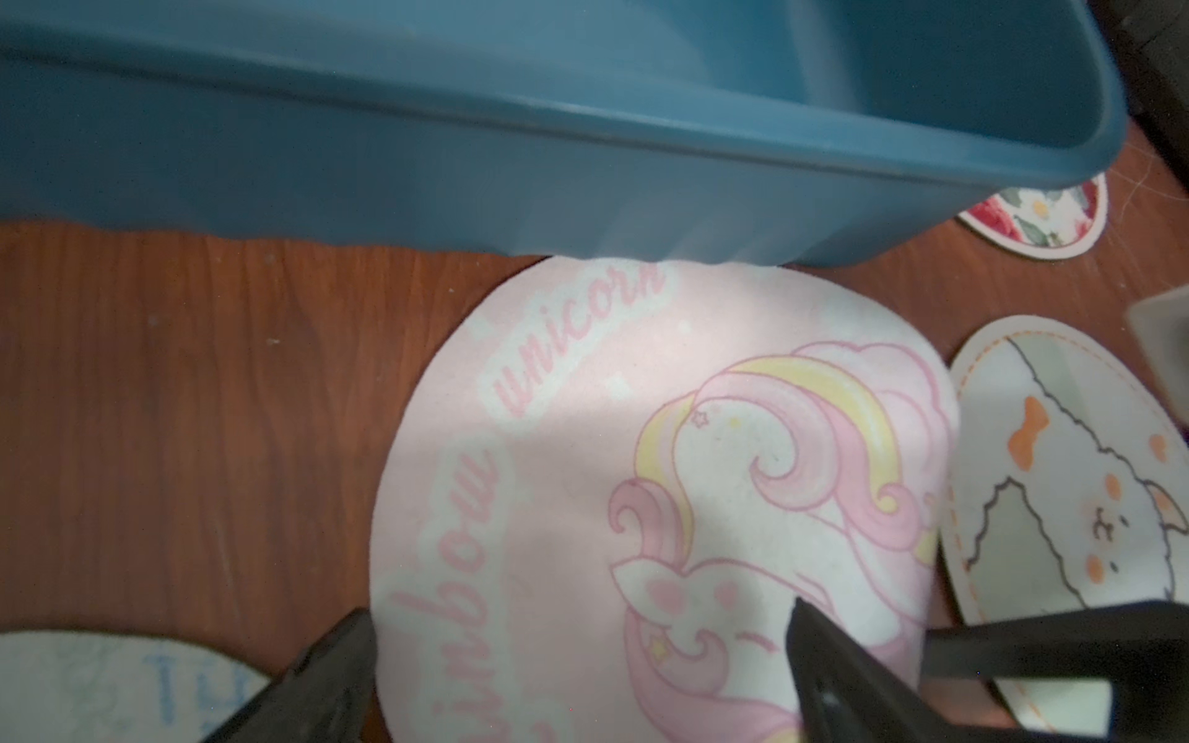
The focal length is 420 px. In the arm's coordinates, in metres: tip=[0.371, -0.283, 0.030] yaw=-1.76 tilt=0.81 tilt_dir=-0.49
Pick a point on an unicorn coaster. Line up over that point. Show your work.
Unicorn coaster: at (642, 482)
Spot straight below the gripper: (568, 603)
Gap right in the image ≈ 0.022 m
Gap up in the image ≈ 0.030 m
Image right, in the arm's axes = (cos(yaw), sin(yaw)) = (cos(-1.76), sin(-1.76)) = (-0.188, -0.982)
Image up, in the arm's axes = (-sin(yaw), cos(yaw)) = (0.982, -0.188)
Move = gap right * image right + gap up * image up = 0.022 * (-0.188, -0.982) + 0.030 * (0.982, -0.188) = (0.025, -0.027) m
New position = tip + move = (0.371, -0.283) + (0.025, -0.027) = (0.396, -0.310) m
Length of the move = sqrt(0.025^2 + (-0.027)^2) = 0.037 m
Lined up already (within 0.02 m)? 0.037 >= 0.02, so no
